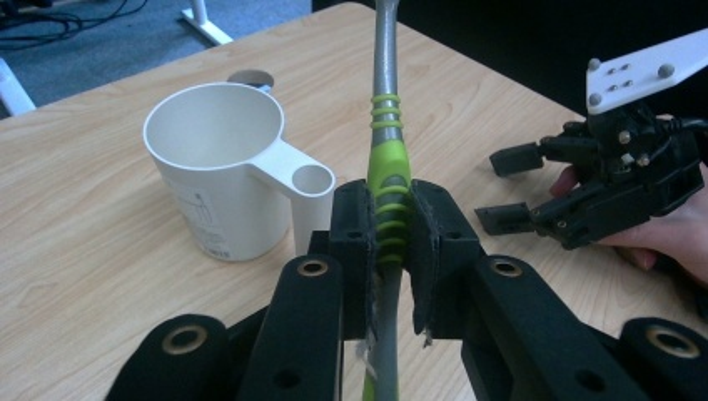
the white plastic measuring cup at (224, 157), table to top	9.8 cm
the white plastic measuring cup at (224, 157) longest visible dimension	11.1 cm
